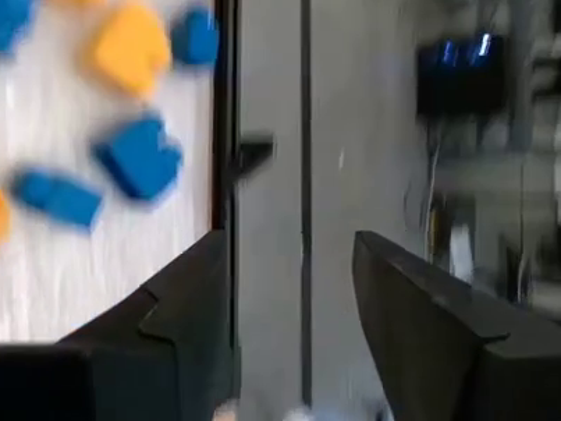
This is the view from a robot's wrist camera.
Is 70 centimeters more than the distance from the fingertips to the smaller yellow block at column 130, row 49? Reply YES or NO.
YES

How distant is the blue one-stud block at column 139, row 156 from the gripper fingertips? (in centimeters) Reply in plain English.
The Euclidean distance from the gripper fingertips to the blue one-stud block at column 139, row 156 is 27.3 centimeters.

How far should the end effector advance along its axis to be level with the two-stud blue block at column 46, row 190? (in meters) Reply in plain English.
Only counting the approach direction, the two-stud blue block at column 46, row 190 is forward of the fingertip plane by 0.193 meters.

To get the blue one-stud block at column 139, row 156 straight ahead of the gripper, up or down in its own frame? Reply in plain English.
In the tool frame, the vertical direction toward the blue one-stud block at column 139, row 156 is down.

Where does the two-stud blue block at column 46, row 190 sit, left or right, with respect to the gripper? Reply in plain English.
From the hand's current position, the two-stud blue block at column 46, row 190 is to the left.

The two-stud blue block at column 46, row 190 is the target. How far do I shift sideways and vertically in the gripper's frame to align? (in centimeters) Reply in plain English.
To center the two-stud blue block at column 46, row 190 on the tool axis, the gripper moves 15.0 centimeters left and 6.7 centimeters down.

